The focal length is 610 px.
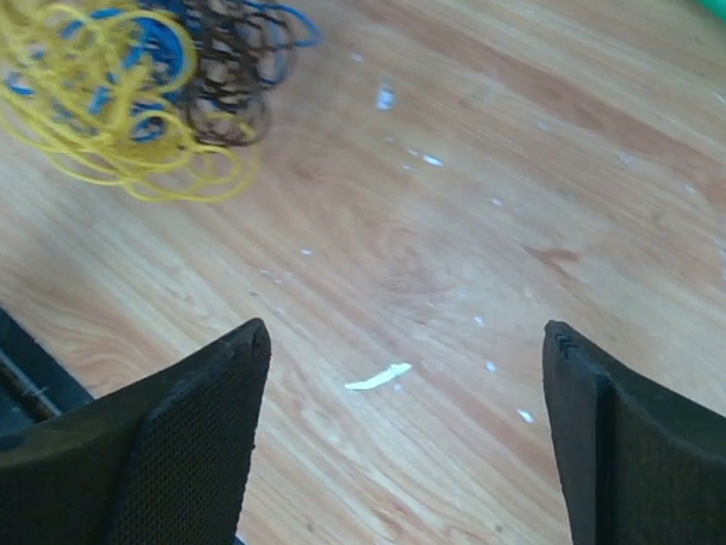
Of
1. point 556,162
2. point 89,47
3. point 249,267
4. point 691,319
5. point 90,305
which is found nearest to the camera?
point 89,47

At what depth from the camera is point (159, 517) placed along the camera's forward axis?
9.3 cm

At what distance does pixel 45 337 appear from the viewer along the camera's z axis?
0.381 m

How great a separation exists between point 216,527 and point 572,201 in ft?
0.661

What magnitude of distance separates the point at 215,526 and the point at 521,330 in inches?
7.05

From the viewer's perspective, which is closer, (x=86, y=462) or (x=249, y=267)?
(x=86, y=462)

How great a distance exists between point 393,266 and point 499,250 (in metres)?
0.052

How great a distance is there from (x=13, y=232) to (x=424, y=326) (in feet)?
0.906

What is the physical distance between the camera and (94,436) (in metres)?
0.082

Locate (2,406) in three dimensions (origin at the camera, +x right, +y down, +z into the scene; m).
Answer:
(-0.215, 0.080, 0.390)

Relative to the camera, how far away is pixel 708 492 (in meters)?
0.058

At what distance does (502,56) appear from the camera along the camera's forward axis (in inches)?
10.88

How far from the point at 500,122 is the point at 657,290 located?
4.05 inches

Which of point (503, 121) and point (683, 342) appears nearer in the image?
point (683, 342)

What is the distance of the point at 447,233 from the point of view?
0.923 ft

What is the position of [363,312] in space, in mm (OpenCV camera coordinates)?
(1, 19, 296)

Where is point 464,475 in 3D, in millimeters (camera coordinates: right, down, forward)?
(46, 91, 270)

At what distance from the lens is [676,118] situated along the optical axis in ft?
0.795

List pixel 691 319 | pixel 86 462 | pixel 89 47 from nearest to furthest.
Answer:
pixel 86 462
pixel 89 47
pixel 691 319

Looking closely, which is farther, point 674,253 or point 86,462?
point 674,253

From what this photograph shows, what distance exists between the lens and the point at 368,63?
1.001 feet

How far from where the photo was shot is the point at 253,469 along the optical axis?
0.315m

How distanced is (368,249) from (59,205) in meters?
0.207
